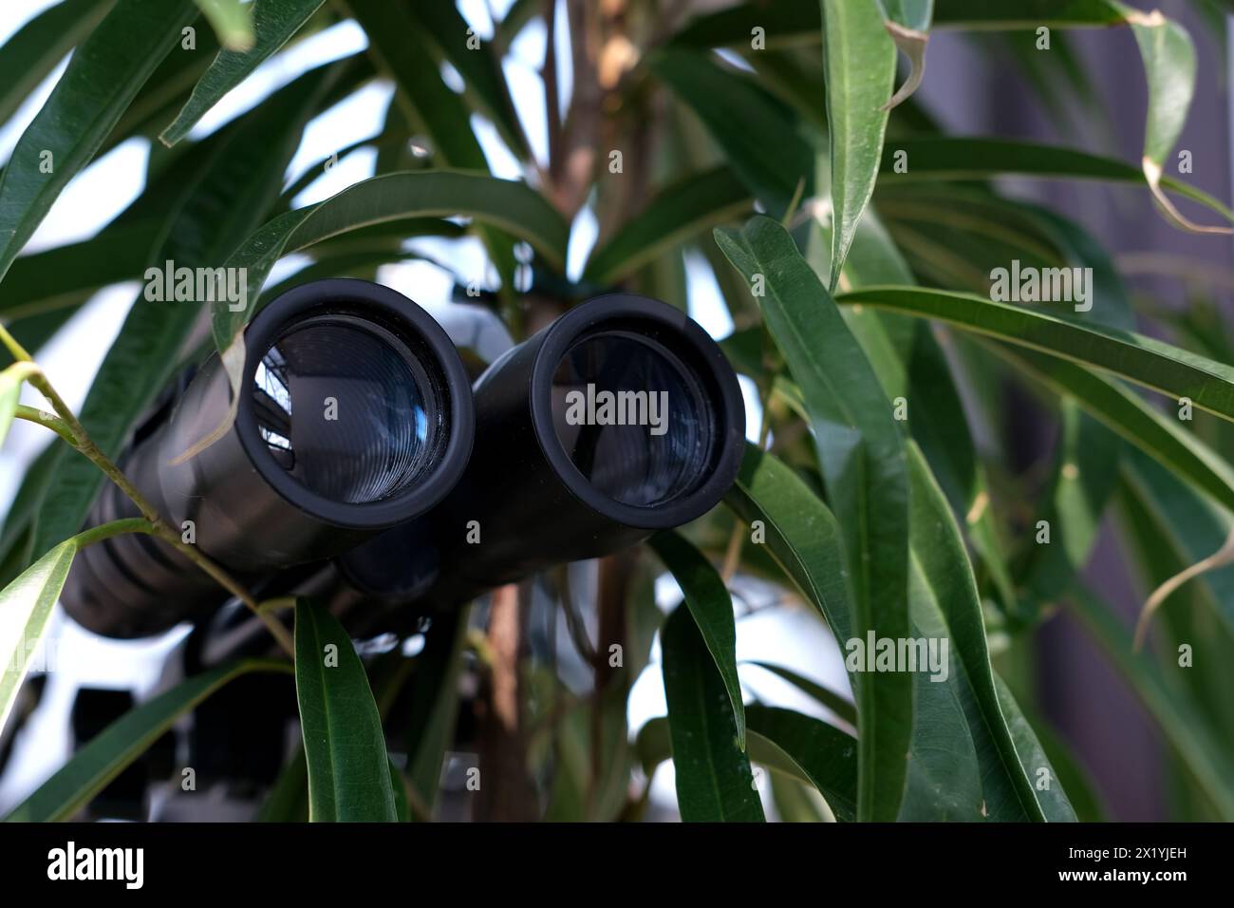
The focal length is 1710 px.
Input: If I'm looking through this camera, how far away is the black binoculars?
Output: 17.6 inches from the camera.
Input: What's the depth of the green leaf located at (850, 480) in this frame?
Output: That's 15.9 inches.
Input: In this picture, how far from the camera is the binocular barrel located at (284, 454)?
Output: 17.4 inches from the camera.
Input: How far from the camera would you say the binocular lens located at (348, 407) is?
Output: 17.8 inches.
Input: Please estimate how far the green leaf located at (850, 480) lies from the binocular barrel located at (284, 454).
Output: About 5.7 inches apart.
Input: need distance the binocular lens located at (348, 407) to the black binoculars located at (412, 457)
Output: The distance is about 0.9 inches.
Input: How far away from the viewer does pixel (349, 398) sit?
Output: Estimated at 17.8 inches.
